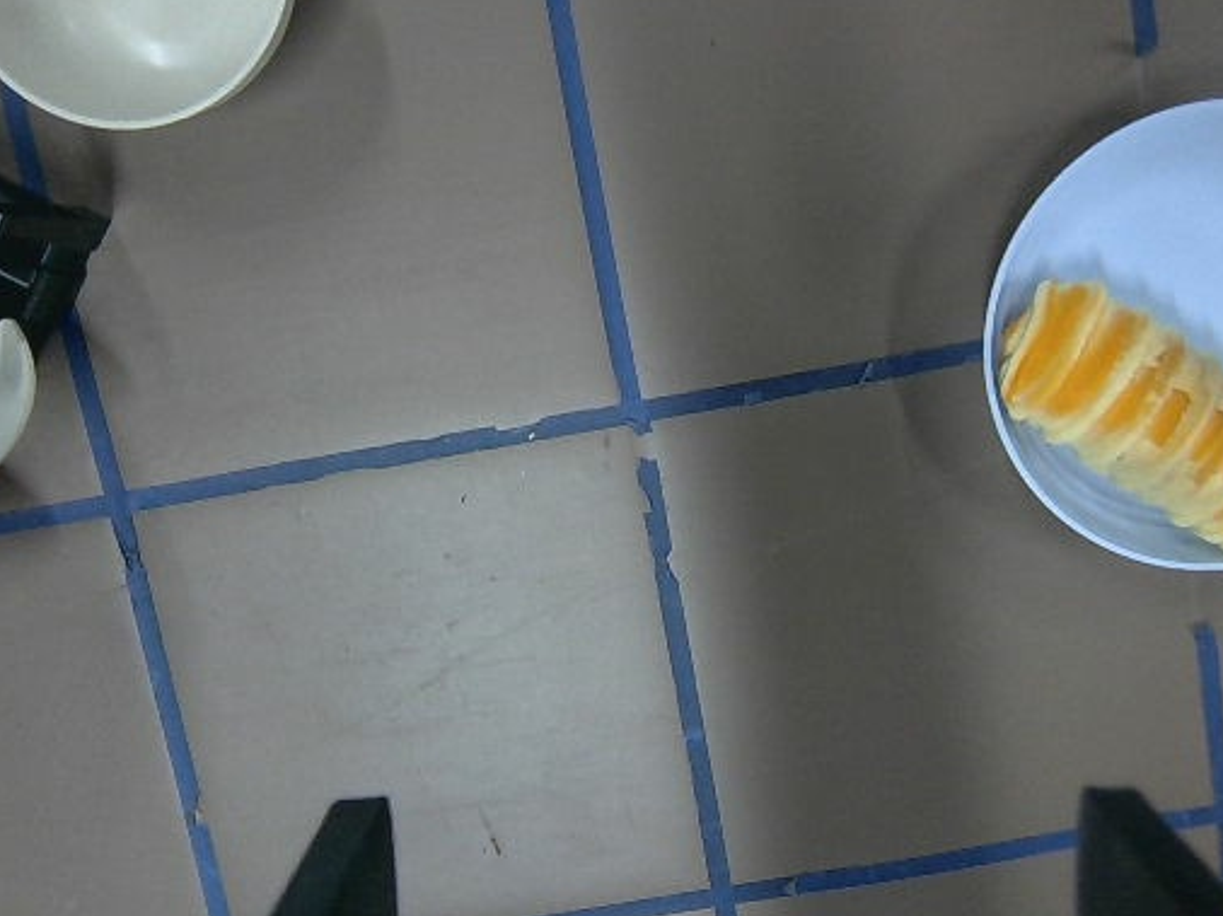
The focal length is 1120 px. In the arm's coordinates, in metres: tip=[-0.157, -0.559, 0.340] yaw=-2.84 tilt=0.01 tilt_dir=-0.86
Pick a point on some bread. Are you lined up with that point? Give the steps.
Bread: at (1098, 375)
Going straight down, the gripper lands at: (677, 467)
Error right in the image ~ 0.170 m
Error up in the image ~ 0.040 m
Image right, in the arm's axes = (cos(yaw), sin(yaw)) = (cos(-2.84), sin(-2.84)) = (-0.955, -0.297)
Image up, in the arm's axes = (-sin(yaw), cos(yaw)) = (0.297, -0.955)
Move = error right * image right + error up * image up = 0.170 * (-0.955, -0.297) + 0.040 * (0.297, -0.955) = (-0.150, -0.089) m
Target = tip + move = (-0.157, -0.559) + (-0.150, -0.089) = (-0.307, -0.648) m
Length of the move = sqrt((-0.150)**2 + (-0.089)**2) = 0.174 m
Lined up (within 0.02 m)? 0.174 >= 0.02, so no
